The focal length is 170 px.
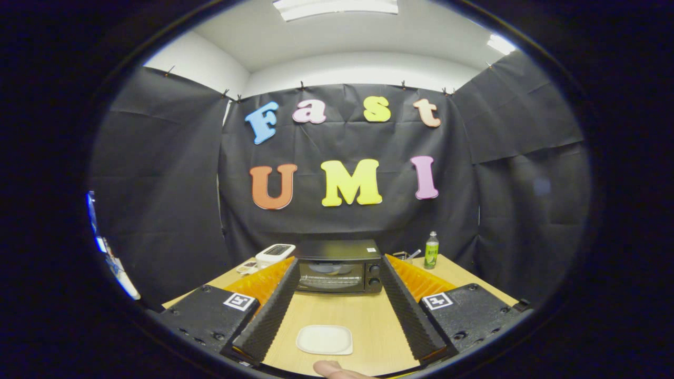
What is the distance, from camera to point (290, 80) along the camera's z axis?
117.8 cm

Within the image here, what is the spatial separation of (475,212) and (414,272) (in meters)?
1.236

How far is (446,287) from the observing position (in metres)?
0.077

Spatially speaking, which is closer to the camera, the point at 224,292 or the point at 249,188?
the point at 224,292

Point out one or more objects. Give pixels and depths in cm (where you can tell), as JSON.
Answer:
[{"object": "closed toaster oven", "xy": [337, 267], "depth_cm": 51.3}, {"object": "plate", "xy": [325, 339]}]

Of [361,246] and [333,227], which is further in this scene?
[333,227]

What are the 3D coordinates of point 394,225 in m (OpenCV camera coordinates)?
(0.311, 0.191, 0.958)

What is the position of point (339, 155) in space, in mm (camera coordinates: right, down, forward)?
(-8, -297, 1065)

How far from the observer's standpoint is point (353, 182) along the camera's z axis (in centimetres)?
103.5

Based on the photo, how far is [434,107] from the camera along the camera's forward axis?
1054mm

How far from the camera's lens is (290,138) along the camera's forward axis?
1.079m

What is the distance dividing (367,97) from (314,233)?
3.860 ft

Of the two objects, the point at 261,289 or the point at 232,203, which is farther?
the point at 232,203

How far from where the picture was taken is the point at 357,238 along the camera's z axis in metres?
0.955

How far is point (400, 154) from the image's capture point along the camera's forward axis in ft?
3.409

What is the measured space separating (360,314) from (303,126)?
1.233m

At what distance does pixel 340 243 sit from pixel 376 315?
0.373 meters

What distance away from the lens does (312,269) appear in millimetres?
517
